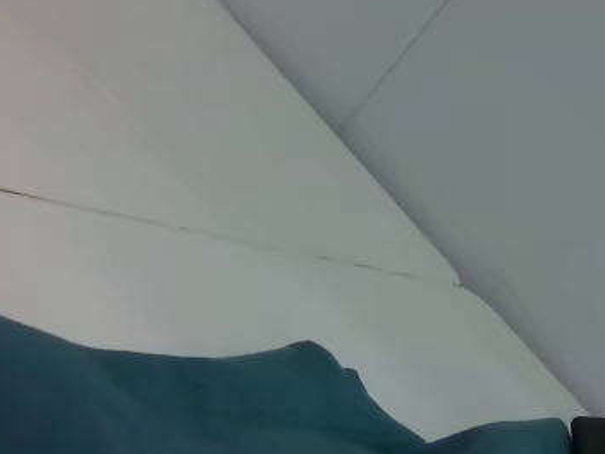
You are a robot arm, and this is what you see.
Point (85, 122) vs point (366, 2): is the first one nearer the camera? Yes or no? Yes
Can you tell me which is farther away, point (592, 413) or point (207, 7)? Tell me briefly. It's point (207, 7).
I'd like the distance from the camera to point (514, 394). (Unit: millimeters) Tell me briefly. 681 mm or so.
Which is the more faraway one, point (430, 346) or point (282, 2)? Tell me briefly. My answer is point (282, 2).
If you stretched a string from point (85, 122) straight to point (207, 7), how long would it be (millimeters)? Tell me briefly. Best guess: 433 mm.
Point (282, 2) and point (430, 346): distance (millimeters)? Tell me briefly. Somewhere around 454 mm.
